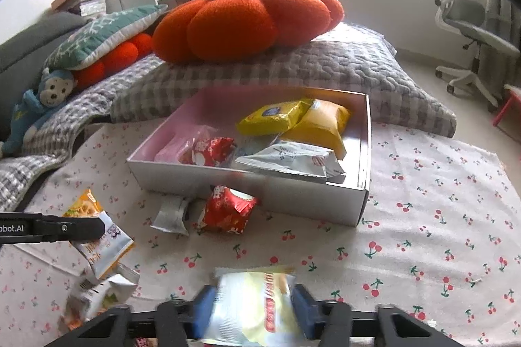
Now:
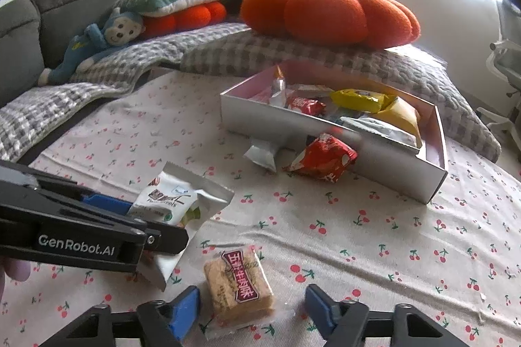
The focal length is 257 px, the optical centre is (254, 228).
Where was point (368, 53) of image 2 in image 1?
[286, 54]
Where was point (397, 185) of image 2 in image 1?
[315, 215]
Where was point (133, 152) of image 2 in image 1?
hidden
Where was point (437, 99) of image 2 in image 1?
[369, 85]
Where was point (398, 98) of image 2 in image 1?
[316, 102]
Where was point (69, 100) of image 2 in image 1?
[17, 182]
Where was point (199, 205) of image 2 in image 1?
[113, 291]
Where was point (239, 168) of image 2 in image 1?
[156, 234]
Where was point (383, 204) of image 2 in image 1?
[299, 243]
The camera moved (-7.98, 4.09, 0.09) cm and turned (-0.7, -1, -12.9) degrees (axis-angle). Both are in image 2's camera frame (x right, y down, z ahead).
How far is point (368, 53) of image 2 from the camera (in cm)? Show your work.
In image 1: (286, 54)
Lens distortion: too large to triangulate
Depth by eye ≈ 34.4 cm
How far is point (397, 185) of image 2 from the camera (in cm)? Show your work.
In image 1: (315, 215)
Lens distortion: too large to triangulate
Depth by eye ≈ 22.1 cm
